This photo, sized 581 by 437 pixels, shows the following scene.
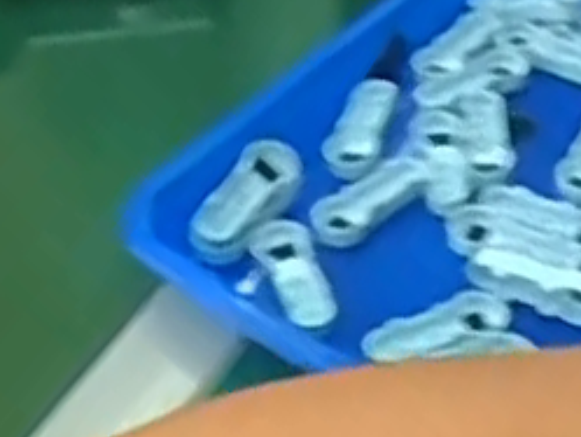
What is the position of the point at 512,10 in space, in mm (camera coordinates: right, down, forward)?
(96, -90, 578)

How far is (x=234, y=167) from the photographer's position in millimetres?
510

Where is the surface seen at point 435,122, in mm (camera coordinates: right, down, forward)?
(58, -38, 542)

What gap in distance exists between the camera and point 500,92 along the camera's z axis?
0.554 m

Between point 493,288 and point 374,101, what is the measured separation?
0.105m

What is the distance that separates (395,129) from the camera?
1.794 ft

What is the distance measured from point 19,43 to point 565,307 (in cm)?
32.8

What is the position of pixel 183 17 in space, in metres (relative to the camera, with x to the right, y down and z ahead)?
(-0.053, -0.098, 0.662)

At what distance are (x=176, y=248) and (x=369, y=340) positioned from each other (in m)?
0.077

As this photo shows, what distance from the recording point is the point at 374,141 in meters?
0.538

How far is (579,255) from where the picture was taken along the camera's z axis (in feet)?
1.608

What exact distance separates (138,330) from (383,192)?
0.345 ft

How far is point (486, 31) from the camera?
22.63 inches

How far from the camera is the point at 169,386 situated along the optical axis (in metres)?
0.512

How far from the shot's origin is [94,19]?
663 millimetres

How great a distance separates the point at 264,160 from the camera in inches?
20.53
